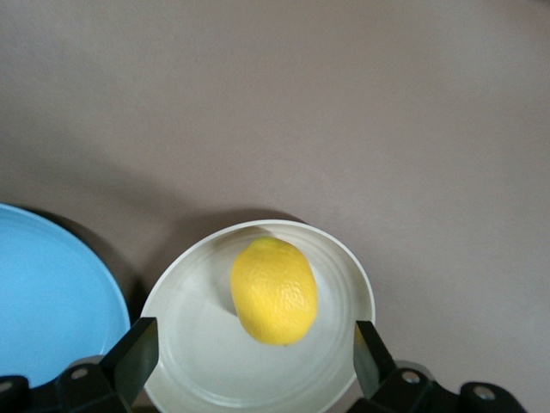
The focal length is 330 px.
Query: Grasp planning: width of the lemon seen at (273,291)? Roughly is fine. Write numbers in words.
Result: sixty-two millimetres
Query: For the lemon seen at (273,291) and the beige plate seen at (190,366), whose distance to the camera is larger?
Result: the beige plate
